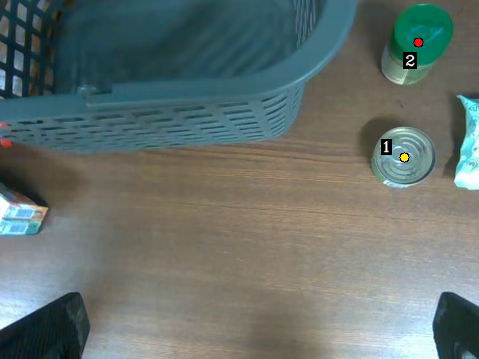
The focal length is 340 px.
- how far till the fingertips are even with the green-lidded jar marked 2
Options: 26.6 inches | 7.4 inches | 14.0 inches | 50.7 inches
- 14.0 inches
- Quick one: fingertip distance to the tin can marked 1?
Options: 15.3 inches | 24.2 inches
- 15.3 inches
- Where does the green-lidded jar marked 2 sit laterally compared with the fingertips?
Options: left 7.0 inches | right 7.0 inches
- right 7.0 inches
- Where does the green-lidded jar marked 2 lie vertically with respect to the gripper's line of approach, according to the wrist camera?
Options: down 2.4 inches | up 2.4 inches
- up 2.4 inches
